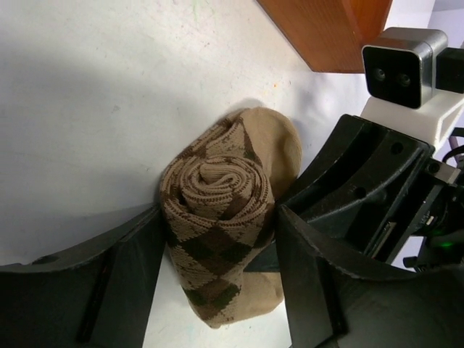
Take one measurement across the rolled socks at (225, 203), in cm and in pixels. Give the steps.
Actual size ≈ 13.2 cm
Edge pixels: (210, 327), (238, 109)
Apparent size = sqrt((238 - 210)^2 + (327 - 109)^2) = 220 px
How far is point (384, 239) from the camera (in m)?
0.18
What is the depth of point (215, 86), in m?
0.16
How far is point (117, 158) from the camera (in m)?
0.13
